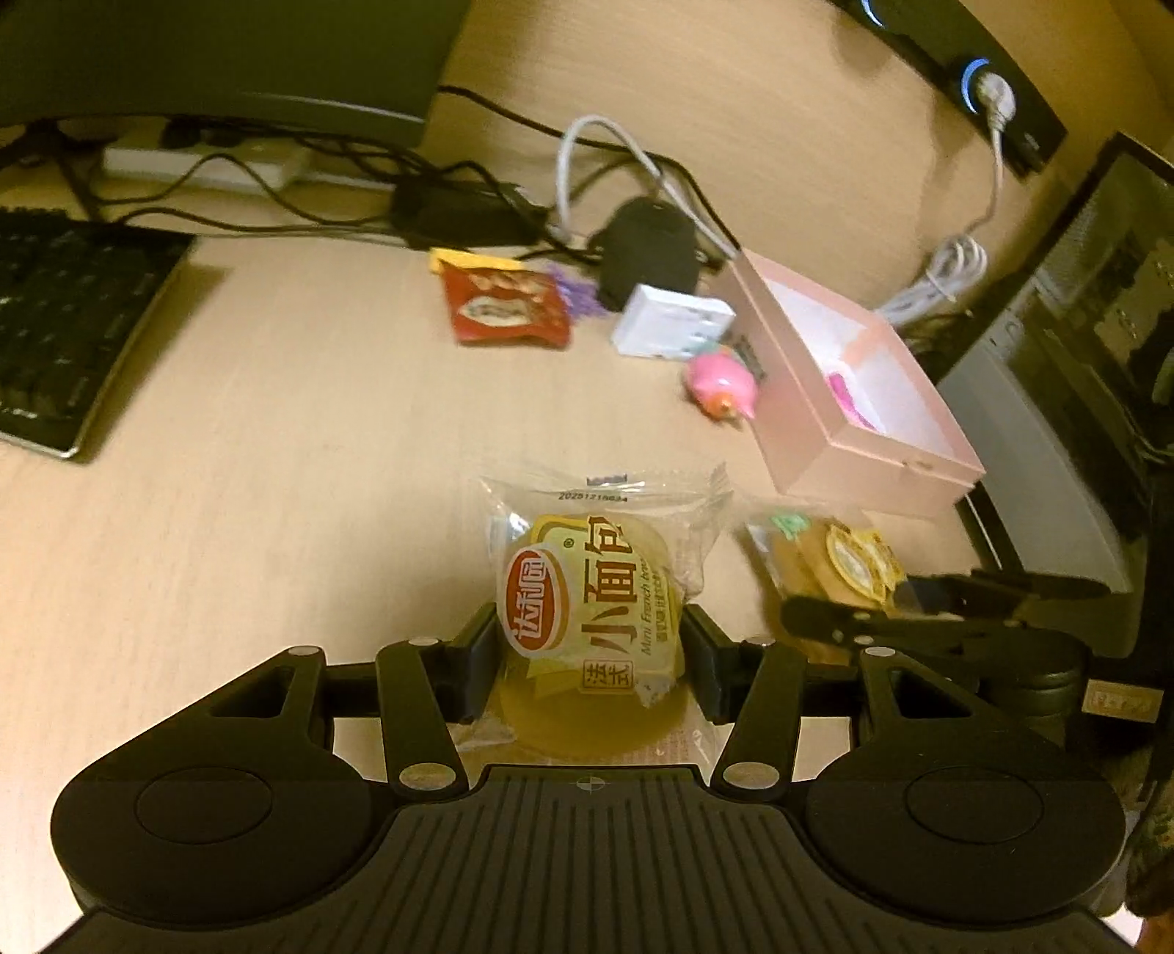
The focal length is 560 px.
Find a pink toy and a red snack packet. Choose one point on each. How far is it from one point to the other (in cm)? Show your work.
Pink toy: at (723, 382), depth: about 33.3 cm
Red snack packet: at (507, 312), depth: about 31.1 cm
Offset across the image: about 13.6 cm
Depth offset = 33.3 - 31.1 = 2.2 cm
Total distance = sqrt(offset across the image^2 + depth offset^2) = sqrt(13.6^2 + 2.2^2) = 13.8 cm
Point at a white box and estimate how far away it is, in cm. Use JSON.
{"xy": [672, 318], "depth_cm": 34.6}
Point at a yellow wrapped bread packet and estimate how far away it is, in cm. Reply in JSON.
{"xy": [594, 609], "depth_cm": 13.0}
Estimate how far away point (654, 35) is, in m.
0.316
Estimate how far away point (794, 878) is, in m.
0.043
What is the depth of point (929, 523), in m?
0.413
